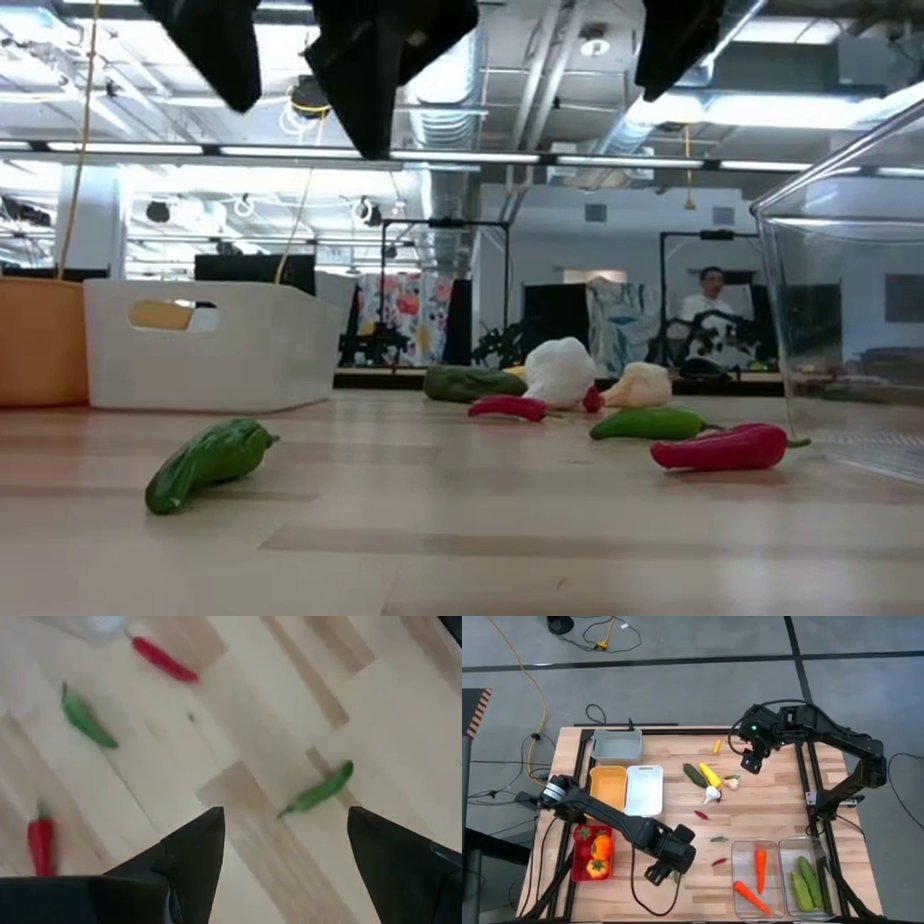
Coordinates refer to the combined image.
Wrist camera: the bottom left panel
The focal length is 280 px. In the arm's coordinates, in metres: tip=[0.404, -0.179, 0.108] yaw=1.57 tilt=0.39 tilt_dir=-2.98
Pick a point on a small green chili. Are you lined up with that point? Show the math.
Small green chili: pixel (318, 790)
Where the gripper would land: (283, 801)
Error right in the picture ≈ 0.025 m
Error up in the picture ≈ 0.008 m
Picture right, in the arm's axes = (cos(yaw), sin(yaw)) = (cos(1.57), sin(1.57)) = (0.001, 1.000)
Picture up, in the arm's axes = (-sin(yaw), cos(yaw)) = (-1.000, 0.001)
Move = error right · picture right + error up · picture up = 0.025 · (0.001, 1.000) + 0.008 · (-1.000, 0.001) = (-0.008, 0.025) m
New position = tip + move = (0.404, -0.179) + (-0.008, 0.025) = (0.396, -0.154) m
Length of the move = √((-0.008)² + 0.025²) = 0.026 m
Lined up (within 0.02 m)? 0.026 ≥ 0.02, so no
